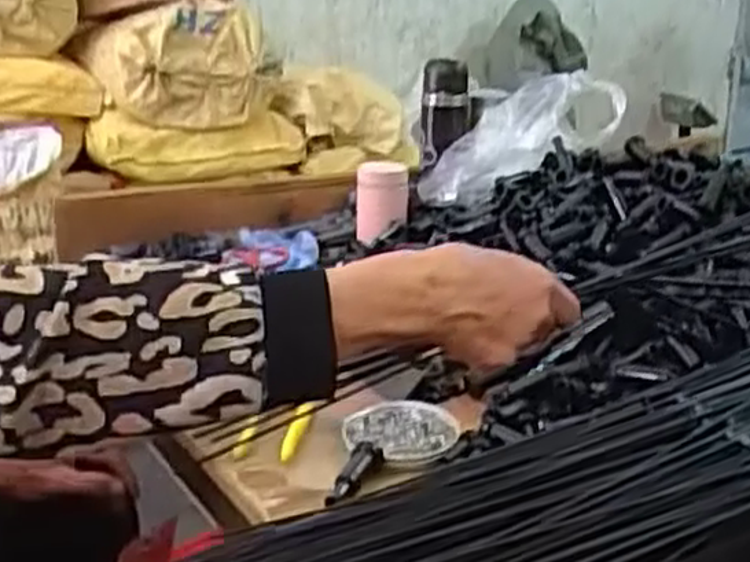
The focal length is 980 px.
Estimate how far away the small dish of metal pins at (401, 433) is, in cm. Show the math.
Edges: (341, 432), (461, 432)
True size ≈ 9.7 cm
Size in pixels = 461 − 341 = 120 px
Depth = focal length × true size / size in pixels = 980 × 9.7 / 120 = 79.2 cm
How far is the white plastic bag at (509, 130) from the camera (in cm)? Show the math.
Edges: (417, 188), (624, 91)
True size ≈ 29.6 cm
Size in pixels = √((624 − 417)² + (188 − 91)²) = 229 px
Depth = focal length × true size / size in pixels = 980 × 29.6 / 229 = 126.7 cm
